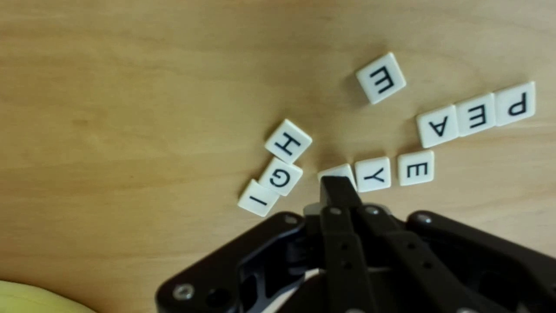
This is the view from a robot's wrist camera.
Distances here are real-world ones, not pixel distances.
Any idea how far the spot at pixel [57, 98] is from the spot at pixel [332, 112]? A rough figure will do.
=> 5 inches
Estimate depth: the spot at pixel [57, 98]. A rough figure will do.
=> 6 inches
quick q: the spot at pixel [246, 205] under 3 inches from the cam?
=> No
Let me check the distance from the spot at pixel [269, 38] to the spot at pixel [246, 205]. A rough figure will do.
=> 4 inches
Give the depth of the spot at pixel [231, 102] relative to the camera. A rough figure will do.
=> 6 inches
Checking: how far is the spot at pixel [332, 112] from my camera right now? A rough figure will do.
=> 6 inches
